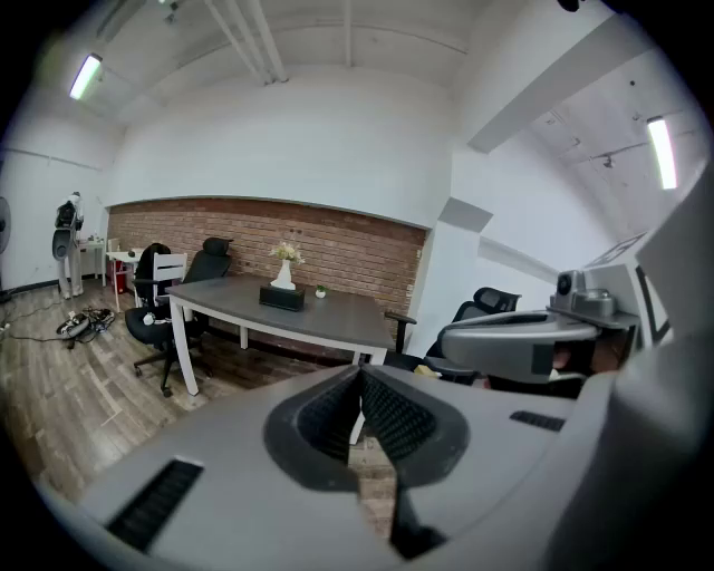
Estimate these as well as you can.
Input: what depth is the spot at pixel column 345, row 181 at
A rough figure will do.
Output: about 1189 millimeters
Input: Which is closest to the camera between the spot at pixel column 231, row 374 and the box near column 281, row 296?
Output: the box near column 281, row 296
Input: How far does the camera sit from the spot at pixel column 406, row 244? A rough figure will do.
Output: about 1411 millimeters
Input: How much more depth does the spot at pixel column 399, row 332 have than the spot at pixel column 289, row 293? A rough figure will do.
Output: about 419 millimeters
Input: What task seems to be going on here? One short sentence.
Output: No clear task is visible; the gripper is just facing a table in an office-like room with nothing held in its jaws.
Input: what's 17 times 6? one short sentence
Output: 17 times 6 is 102.
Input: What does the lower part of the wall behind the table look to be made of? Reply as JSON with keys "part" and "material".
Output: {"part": "lower wall", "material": "brick"}
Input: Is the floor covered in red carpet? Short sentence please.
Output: No, the floor has a wood-plank look.
